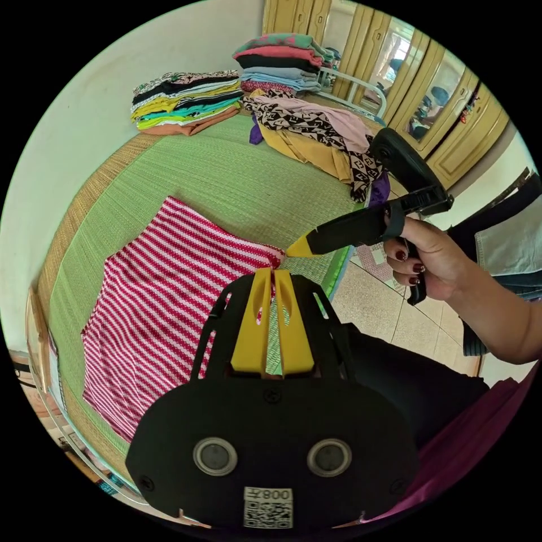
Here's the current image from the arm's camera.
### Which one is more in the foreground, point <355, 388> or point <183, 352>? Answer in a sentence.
From the camera's viewpoint, the closer of point <355, 388> and point <183, 352> is point <355, 388>.

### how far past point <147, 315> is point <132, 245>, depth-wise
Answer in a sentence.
Seen from the camera, point <132, 245> lies further off than point <147, 315> by about 4.3 cm.

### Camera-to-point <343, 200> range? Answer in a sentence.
The estimated depth of point <343, 200> from the camera is 39.3 cm.

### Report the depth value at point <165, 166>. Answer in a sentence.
Judging by eye, point <165, 166> is 40.4 cm from the camera.

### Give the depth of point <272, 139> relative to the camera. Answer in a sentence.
The range from the camera to point <272, 139> is 42.6 cm.

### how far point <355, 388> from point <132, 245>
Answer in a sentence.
In the real scene, point <355, 388> and point <132, 245> are separated by 50.5 cm, point to point.

